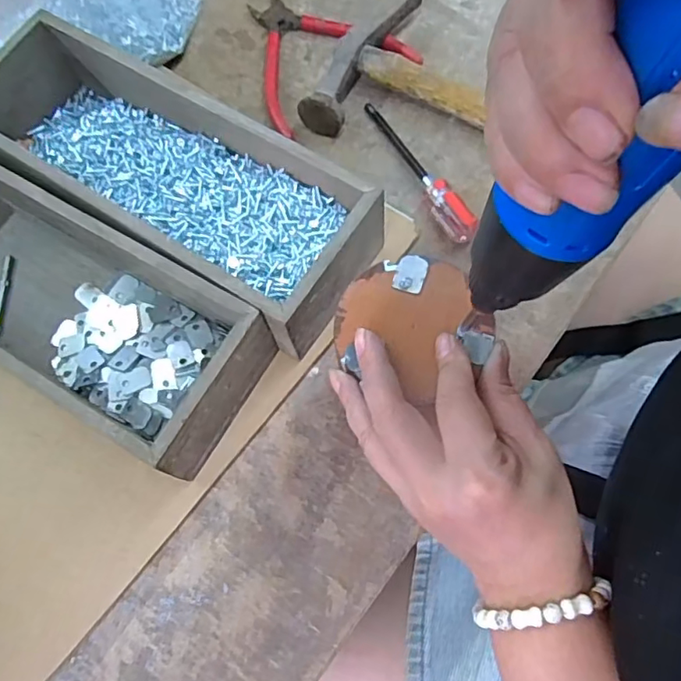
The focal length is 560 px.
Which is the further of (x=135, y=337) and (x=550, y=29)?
(x=135, y=337)

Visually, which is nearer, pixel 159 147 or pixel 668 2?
pixel 668 2

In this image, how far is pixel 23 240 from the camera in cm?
40.6

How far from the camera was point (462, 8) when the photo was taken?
48.0cm

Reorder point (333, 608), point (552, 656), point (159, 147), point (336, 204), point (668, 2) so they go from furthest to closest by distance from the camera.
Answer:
point (159, 147) → point (336, 204) → point (333, 608) → point (552, 656) → point (668, 2)

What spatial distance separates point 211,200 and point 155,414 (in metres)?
0.147

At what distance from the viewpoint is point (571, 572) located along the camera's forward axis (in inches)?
9.08

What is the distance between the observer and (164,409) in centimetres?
33.5

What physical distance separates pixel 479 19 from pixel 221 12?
0.213m

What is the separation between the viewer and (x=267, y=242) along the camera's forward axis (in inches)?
14.09

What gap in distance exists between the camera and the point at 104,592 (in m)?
0.322

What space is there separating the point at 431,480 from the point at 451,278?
0.105 meters

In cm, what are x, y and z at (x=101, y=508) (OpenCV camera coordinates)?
(-14.8, 10.5, 33.8)

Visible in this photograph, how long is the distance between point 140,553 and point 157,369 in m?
0.113

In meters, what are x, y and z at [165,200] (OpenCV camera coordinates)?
(-0.119, -0.093, 0.388)

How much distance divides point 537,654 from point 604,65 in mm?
220

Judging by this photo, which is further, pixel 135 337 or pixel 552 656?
pixel 135 337

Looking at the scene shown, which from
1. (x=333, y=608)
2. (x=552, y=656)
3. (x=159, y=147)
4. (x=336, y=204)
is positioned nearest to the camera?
(x=552, y=656)

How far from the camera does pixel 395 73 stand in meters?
0.430

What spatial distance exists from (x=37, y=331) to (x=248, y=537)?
0.200 metres

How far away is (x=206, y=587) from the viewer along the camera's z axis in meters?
0.328

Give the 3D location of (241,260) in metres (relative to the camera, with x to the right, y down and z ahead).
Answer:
(-0.061, -0.048, 0.351)

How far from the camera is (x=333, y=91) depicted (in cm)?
42.3
